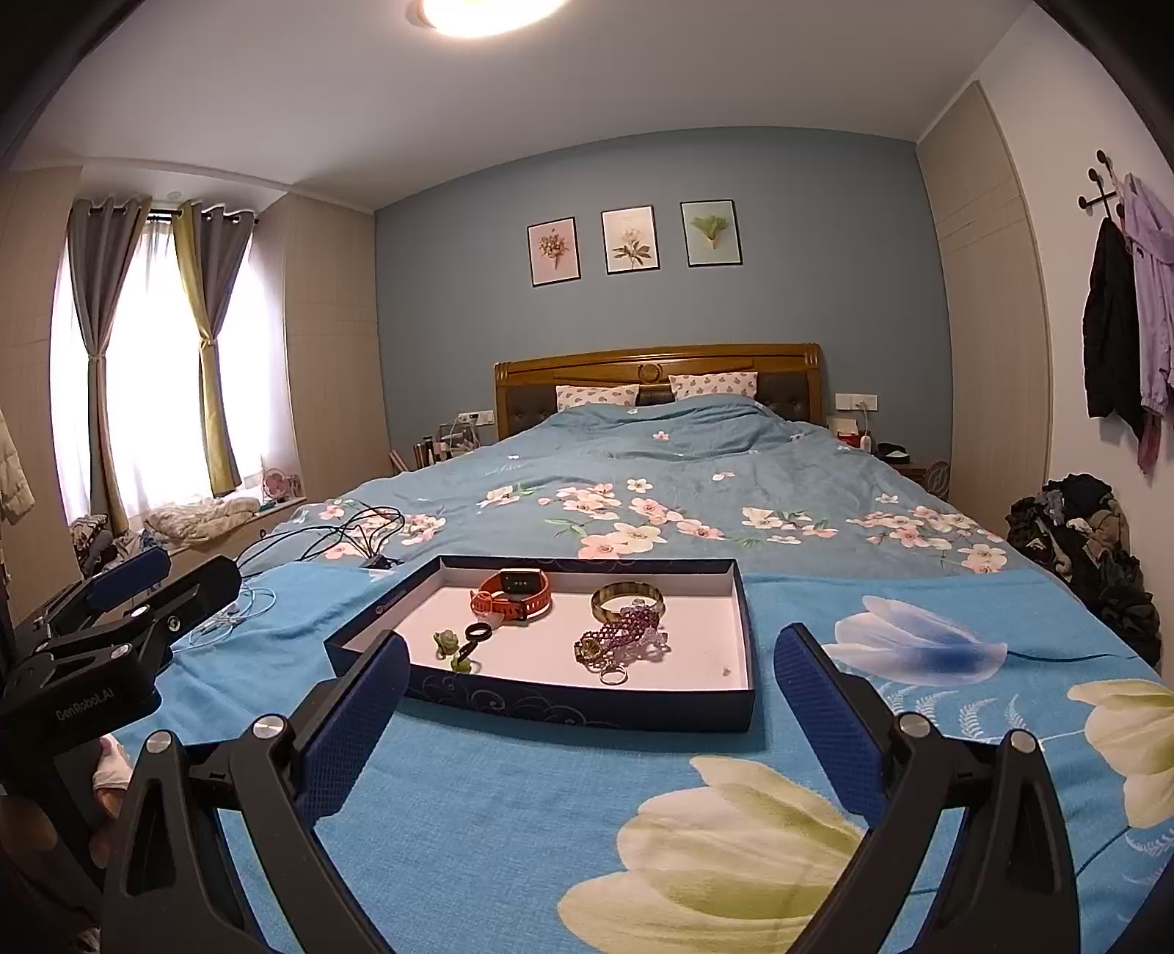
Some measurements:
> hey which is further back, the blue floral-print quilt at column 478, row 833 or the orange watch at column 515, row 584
the orange watch
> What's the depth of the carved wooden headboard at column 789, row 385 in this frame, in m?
2.065 m
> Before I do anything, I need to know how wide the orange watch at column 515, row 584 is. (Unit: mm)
72 mm
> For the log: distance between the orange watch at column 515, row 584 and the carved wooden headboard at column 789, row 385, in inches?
82.1 in
